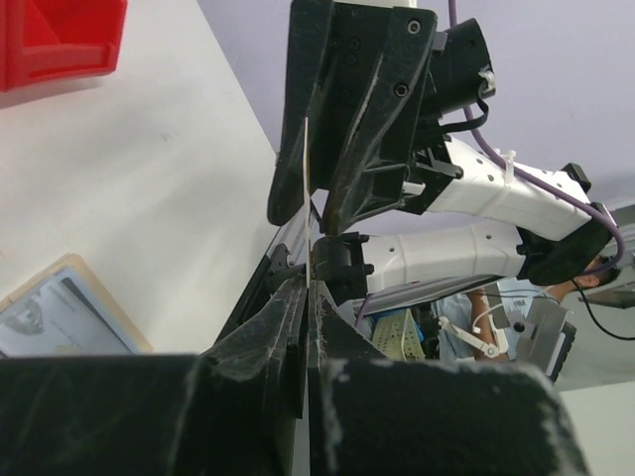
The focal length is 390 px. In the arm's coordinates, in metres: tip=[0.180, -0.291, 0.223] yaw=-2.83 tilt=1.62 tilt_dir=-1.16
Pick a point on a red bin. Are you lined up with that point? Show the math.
Red bin: at (84, 24)
Spot straight below the gripper: left of the picture
Offset right in the picture ~ -0.107 m, after correcting for the viewing angle (in raw pixels, the point is right of the landing spot)
Offset up in the picture ~ 0.274 m
Picture right, in the arm's axes = (cos(yaw), sin(yaw)) = (cos(-2.83), sin(-2.83)) = (-0.952, -0.307)
Picture up, in the arm's axes = (-sin(yaw), cos(yaw)) = (0.307, -0.952)
Move = offset right * picture right + offset up * picture up = -0.107 * (-0.952, -0.307) + 0.274 * (0.307, -0.952) = (0.186, -0.228) m
New position = tip + move = (0.180, -0.291) + (0.186, -0.228) = (0.366, -0.519) m
Length of the move = sqrt(0.186**2 + (-0.228)**2) = 0.294 m
Lined up (within 0.02 m)? 0.294 >= 0.02, so no
